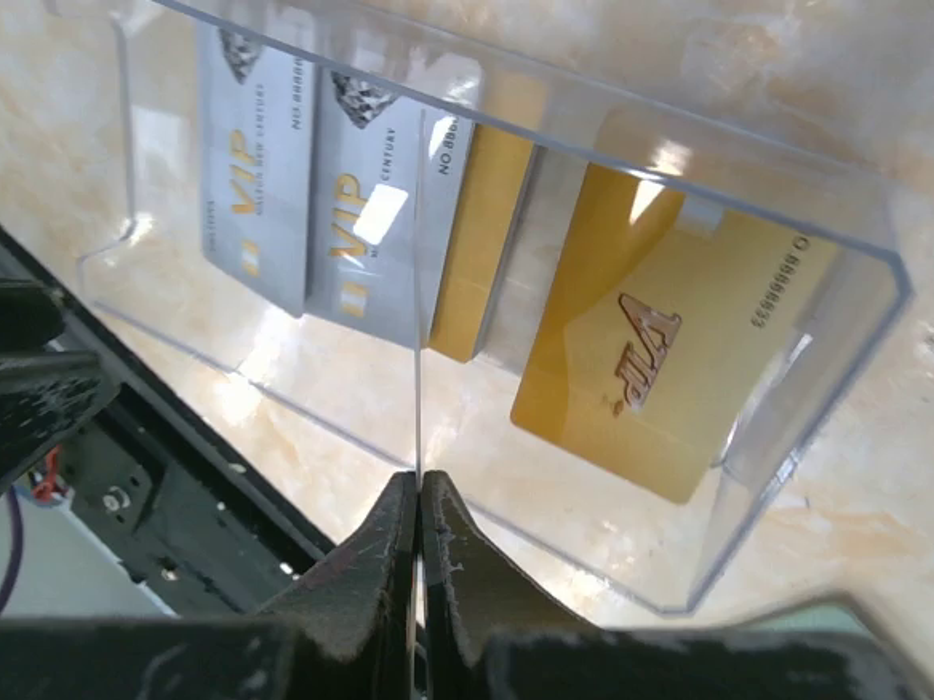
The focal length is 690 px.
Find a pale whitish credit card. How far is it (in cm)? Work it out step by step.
Pixel: (258, 95)
Opposite edges: (256, 42), (256, 291)
Size in the image = 291 - 42 = 249 px
Real size ≈ 7.5 cm
Distance = focal length · real size / size in the image = 690 · 7.5 / 249 = 20.8 cm
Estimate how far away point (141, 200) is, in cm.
27.4
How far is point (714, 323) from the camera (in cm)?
15.9
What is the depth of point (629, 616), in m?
0.248
